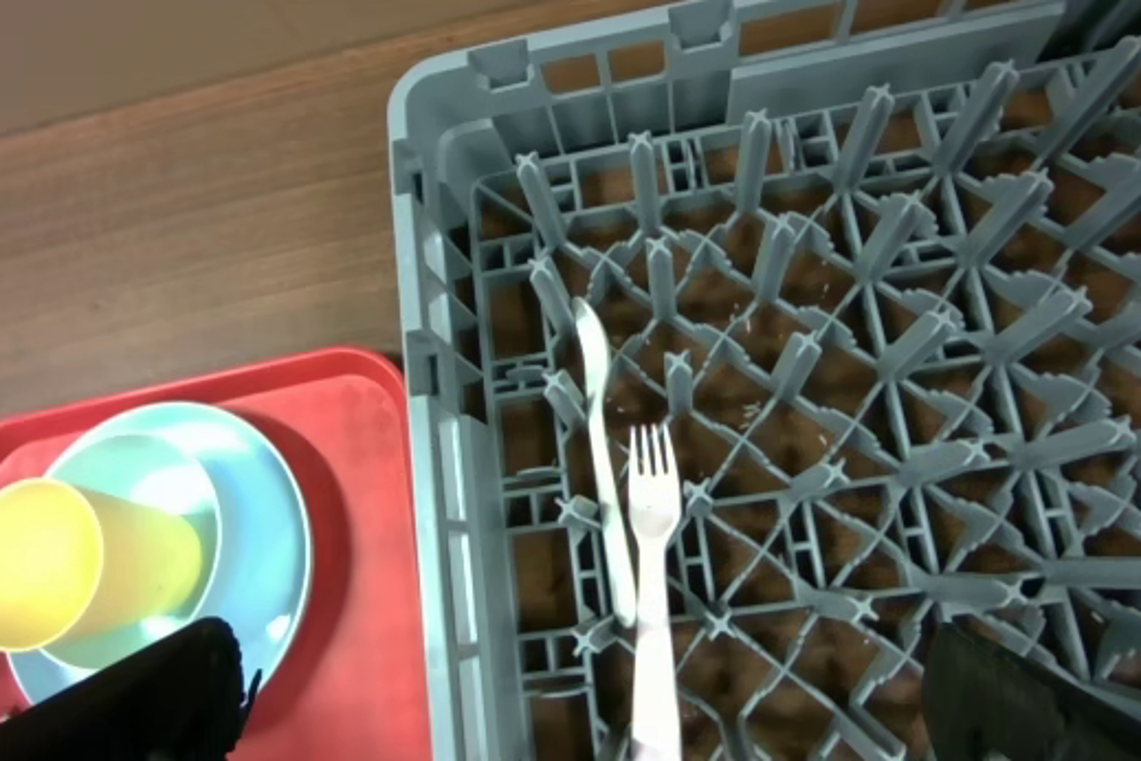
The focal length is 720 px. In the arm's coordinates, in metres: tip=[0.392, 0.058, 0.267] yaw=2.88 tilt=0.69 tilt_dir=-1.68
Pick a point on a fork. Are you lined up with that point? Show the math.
Fork: at (654, 482)
Going straight down, the gripper lands at: (646, 601)
Offset right in the image ≈ 0.004 m
Offset up in the image ≈ 0.054 m
Image right, in the arm's axes = (cos(yaw), sin(yaw)) = (cos(2.88), sin(2.88)) = (-0.966, 0.259)
Image up, in the arm's axes = (-sin(yaw), cos(yaw)) = (-0.259, -0.966)
Move = offset right × image right + offset up × image up = 0.004 × (-0.966, 0.259) + 0.054 × (-0.259, -0.966) = (-0.018, -0.051) m
Goal = tip + move = (0.392, 0.058) + (-0.018, -0.051) = (0.374, 0.007) m
Length of the move = √((-0.018)² + (-0.051)²) = 0.054 m
Lined up (within 0.02 m)? 0.054 ≥ 0.02, so no
